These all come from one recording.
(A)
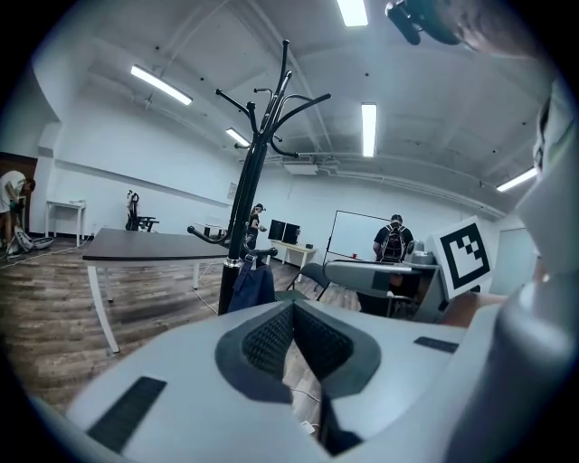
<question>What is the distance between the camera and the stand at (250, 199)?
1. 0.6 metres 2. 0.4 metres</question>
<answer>2.</answer>
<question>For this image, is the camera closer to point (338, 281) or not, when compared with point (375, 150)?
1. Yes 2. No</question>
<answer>1.</answer>
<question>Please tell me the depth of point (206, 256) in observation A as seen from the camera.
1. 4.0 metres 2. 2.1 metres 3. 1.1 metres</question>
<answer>3.</answer>
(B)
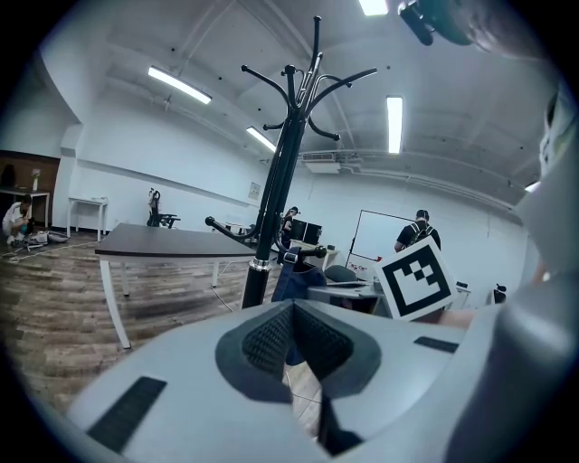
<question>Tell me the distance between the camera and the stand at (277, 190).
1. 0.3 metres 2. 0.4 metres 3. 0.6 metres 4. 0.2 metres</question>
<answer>1.</answer>
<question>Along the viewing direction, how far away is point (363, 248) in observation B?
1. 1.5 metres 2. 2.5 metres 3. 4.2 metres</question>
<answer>2.</answer>
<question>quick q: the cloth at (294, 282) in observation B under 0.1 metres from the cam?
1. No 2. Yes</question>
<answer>1.</answer>
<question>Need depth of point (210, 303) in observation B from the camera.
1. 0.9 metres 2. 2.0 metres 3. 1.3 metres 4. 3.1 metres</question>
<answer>3.</answer>
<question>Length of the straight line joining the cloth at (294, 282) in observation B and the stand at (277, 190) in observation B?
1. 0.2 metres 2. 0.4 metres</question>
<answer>1.</answer>
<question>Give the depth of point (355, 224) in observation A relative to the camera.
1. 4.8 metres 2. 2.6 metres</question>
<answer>2.</answer>
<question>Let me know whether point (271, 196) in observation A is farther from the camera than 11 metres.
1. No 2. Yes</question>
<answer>1.</answer>
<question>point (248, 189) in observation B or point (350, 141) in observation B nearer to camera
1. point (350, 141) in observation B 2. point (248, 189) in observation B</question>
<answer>1.</answer>
